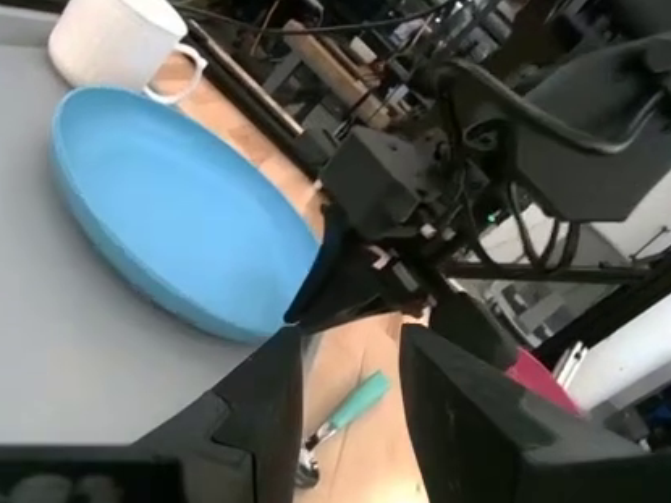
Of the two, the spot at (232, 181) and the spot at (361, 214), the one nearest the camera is the spot at (361, 214).
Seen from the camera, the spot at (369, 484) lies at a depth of 34.9 cm.
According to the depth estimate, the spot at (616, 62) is 21.2 cm from the camera.
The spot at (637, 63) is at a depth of 21.2 cm.
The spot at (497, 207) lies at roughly 28.6 cm from the camera.
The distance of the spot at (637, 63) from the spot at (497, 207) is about 9.6 cm.
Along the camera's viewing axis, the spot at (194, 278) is 36.2 cm out.
